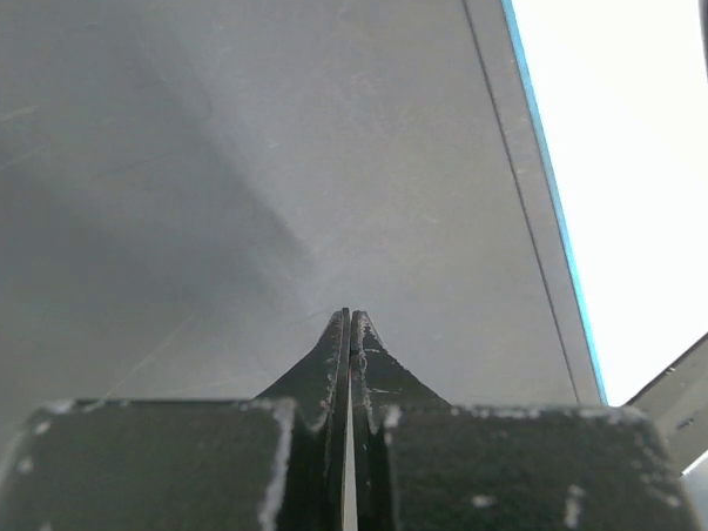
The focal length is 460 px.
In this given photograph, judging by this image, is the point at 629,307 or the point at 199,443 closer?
the point at 199,443

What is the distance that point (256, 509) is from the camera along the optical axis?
3.1 centimetres

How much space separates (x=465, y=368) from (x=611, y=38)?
19.3 cm

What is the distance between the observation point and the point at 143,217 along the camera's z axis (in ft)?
0.545

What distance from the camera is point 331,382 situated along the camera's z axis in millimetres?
89

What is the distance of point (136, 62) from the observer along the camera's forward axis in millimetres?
151

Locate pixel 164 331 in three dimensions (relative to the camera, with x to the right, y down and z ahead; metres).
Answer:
(-0.075, 0.026, 0.181)

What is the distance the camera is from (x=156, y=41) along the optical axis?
15.1 cm

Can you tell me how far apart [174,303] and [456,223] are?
12.5 cm

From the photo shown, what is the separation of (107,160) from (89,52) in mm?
34

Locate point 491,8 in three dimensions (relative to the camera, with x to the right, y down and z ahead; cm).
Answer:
(5.5, -10.2, 18.2)

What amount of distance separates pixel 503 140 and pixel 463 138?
20 millimetres

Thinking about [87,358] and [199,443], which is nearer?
[199,443]

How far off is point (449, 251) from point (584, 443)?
0.184 metres

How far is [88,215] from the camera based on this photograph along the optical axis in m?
0.160

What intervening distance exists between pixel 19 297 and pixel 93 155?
5.7cm

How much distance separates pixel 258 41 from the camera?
0.529 feet

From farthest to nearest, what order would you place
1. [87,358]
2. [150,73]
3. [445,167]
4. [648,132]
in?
1. [648,132]
2. [445,167]
3. [87,358]
4. [150,73]

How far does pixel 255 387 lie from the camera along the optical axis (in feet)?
0.662

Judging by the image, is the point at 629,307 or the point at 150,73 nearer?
the point at 150,73

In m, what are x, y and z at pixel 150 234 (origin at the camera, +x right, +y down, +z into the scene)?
(-0.075, -0.011, 0.169)

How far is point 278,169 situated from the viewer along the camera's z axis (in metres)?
0.177

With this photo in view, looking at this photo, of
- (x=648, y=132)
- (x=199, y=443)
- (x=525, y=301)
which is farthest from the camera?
(x=648, y=132)
